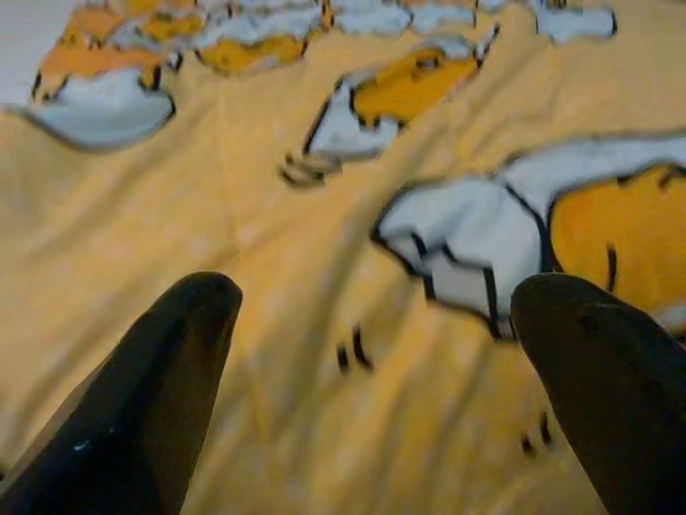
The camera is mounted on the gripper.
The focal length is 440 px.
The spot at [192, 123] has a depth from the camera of 0.365 metres.
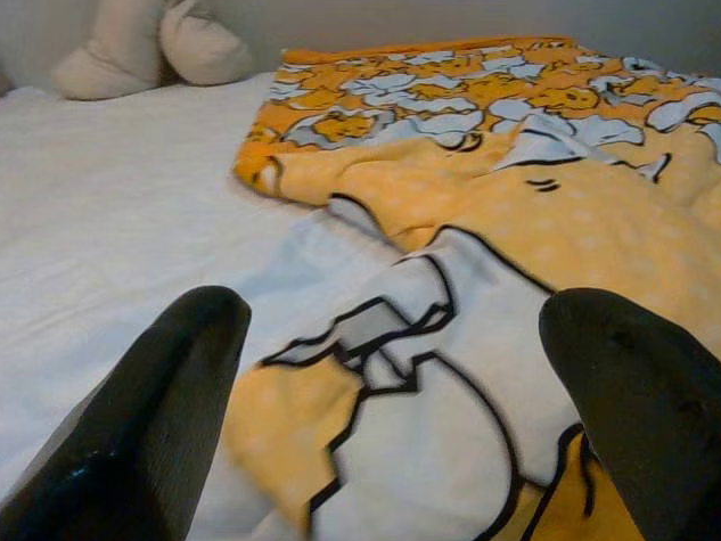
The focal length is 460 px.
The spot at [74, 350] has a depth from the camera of 0.327 metres.
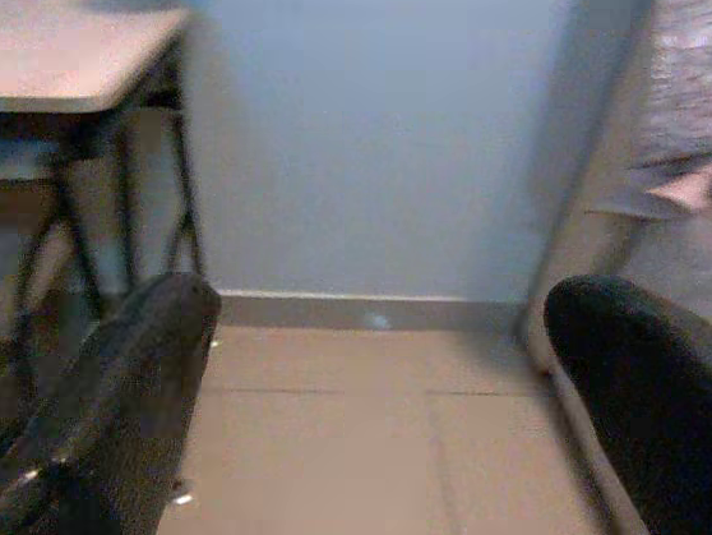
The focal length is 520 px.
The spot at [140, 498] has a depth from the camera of 0.070 metres.
